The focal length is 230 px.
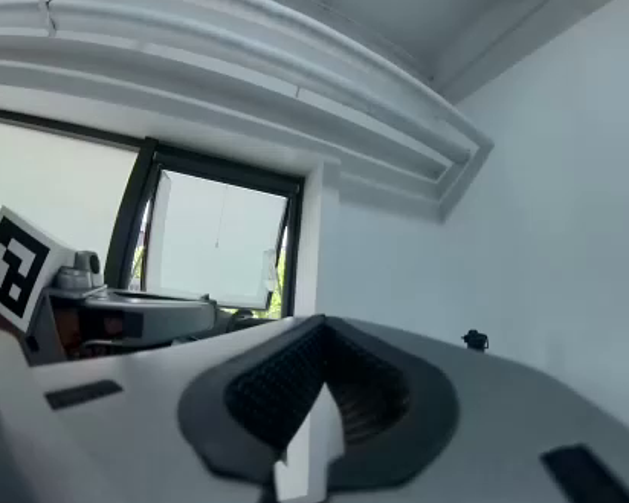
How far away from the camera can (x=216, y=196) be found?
1294 mm

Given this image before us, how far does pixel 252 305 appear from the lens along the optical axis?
1.41 metres

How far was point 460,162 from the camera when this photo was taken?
1379mm

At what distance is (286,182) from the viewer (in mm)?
1321

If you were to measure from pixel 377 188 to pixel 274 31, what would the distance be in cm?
101.2

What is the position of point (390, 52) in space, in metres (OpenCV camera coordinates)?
(0.661, -1.750, 1.505)

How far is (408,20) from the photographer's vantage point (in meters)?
1.26

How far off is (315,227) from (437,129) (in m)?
0.98

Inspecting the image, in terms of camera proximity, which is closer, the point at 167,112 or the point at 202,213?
the point at 167,112

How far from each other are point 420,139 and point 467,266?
88.5cm

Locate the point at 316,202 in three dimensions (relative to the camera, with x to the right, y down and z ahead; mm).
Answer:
(10, -246, 1144)

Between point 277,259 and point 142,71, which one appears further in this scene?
point 277,259

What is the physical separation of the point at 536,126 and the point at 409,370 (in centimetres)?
166.2

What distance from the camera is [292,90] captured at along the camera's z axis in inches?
38.04

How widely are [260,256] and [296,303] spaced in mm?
399

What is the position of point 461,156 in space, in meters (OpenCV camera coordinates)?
(1.028, -0.629, 1.316)

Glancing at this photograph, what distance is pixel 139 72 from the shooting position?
78.1 centimetres

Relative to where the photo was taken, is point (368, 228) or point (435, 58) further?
point (435, 58)

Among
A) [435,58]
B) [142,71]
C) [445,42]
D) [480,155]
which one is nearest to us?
[142,71]

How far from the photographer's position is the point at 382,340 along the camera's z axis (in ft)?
0.30

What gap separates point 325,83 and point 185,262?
1.21 m

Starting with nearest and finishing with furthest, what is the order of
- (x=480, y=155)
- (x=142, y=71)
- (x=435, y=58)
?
(x=142, y=71) < (x=480, y=155) < (x=435, y=58)

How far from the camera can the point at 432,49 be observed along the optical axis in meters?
1.50
